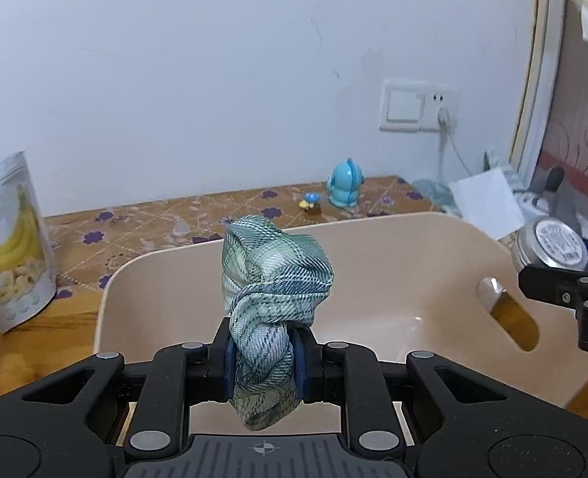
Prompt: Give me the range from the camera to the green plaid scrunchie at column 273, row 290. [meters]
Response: 0.123 metres.

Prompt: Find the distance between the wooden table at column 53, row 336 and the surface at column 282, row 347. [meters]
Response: 0.320 metres.

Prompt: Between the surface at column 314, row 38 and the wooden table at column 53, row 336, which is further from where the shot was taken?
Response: The surface at column 314, row 38.

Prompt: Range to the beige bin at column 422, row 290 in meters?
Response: 0.363 metres.

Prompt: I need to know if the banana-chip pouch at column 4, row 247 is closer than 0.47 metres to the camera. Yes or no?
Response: Yes.

